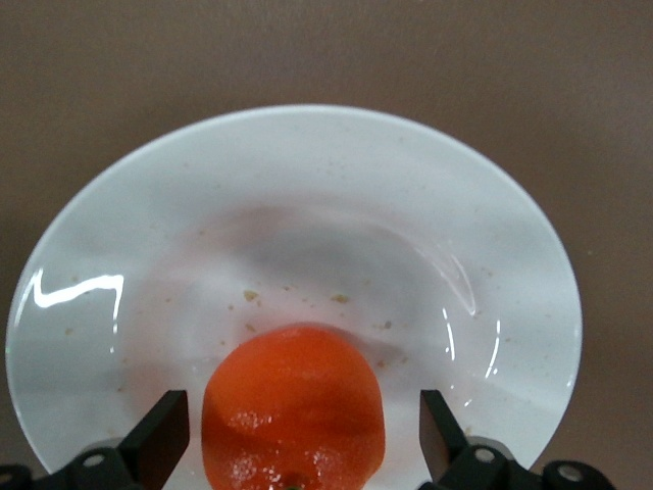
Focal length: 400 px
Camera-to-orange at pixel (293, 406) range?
It's roughly 131 millimeters from the lens.
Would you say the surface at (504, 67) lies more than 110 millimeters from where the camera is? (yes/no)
Yes.
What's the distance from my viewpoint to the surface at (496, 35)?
145 millimeters.
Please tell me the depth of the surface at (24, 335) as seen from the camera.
Its depth is about 146 millimeters.
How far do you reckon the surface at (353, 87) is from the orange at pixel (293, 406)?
Just about 116 millimeters.
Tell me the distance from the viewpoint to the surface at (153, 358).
169 millimeters.
